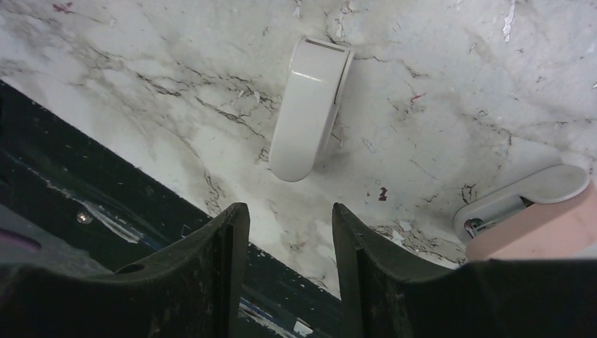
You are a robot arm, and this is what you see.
Relative to the camera, the spot at (324,262) sits at a depth of 0.219m.
The distance of the spot at (341,121) from the spot at (164,19) is about 0.113m.
Comparing how far the spot at (27,100) and the spot at (164,19) are from the camera, the farther is the spot at (27,100).
Of the spot at (354,107) and the spot at (55,58), the one in front from the camera's view is the spot at (354,107).
From where the picture was taken, the spot at (341,121) is about 0.171m away.
The z-distance from the camera to the spot at (255,15) is 0.156m.
The actual distance between the spot at (27,100) and the spot at (55,58) is close to 0.050m.
